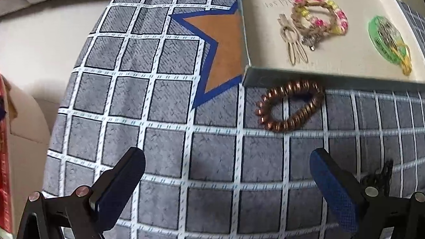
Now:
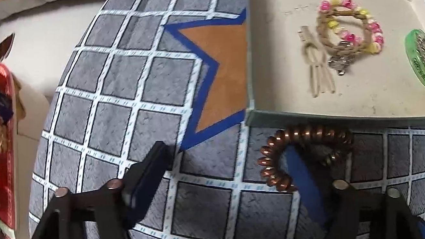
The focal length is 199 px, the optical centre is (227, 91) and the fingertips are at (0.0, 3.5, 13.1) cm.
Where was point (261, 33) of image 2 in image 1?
[250, 18]
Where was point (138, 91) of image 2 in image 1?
[154, 65]
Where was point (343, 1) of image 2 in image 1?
out of view
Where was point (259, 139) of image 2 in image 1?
[253, 96]
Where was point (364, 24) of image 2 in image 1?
[330, 12]
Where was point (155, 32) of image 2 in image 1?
[164, 20]
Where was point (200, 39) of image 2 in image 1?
[201, 25]
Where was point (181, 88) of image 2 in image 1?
[190, 61]
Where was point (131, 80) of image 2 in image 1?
[147, 57]
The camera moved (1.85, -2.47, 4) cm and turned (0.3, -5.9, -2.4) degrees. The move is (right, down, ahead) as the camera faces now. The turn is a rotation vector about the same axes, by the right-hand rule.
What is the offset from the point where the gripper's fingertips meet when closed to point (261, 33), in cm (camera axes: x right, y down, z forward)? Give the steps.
Match in image 1: (250, 18)
Lens distortion: small
Without the rotation = (250, 18) rotated by (-0.3, 5.9, 2.4) degrees = (274, 19)
Shift in y = 19 - 33 = -14 px
Pixels from centre = 19 - 91 = -72 px
Depth = (focal length * move down - pixels from centre * move ahead) / shift = (199 * (-2.47) - (-72) * 4) / (-14) = (-491.53 - (-288)) / (-14) = -203.53 / (-14) = 14.5 cm
Right of the camera ≈ 2.6 cm
Down from the camera ≈ -4.4 cm
From the fingertips = (right, down, depth) - fingertips = (2.6, -4.4, 14.5) - (0.0, 3.5, 13.1) = (2.6, -7.9, 1.4) cm
Would closing now pinch that exact spot? no
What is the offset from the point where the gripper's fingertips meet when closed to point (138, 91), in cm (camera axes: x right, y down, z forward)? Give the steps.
Match in image 1: (154, 65)
Lens distortion: small
Without the rotation = (154, 65) rotated by (-0.3, 5.9, 2.4) degrees = (178, 64)
Shift in x = 178 - 138 = 40 px
Pixels from centre = 178 - 227 = -49 px
Depth = (focal length * move right - pixels from centre * move ahead) / shift = (199 * 1.85 - (-49) * 4) / 40 = (368.15 - (-196)) / 40 = 564.15 / 40 = 14.1 cm
Right of the camera ≈ -6.7 cm
Down from the camera ≈ 0.0 cm
From the fingertips = (right, down, depth) - fingertips = (-6.7, 0.0, 14.1) - (0.0, 3.5, 13.1) = (-6.7, -3.5, 1.0) cm
Would closing now pinch that exact spot? no
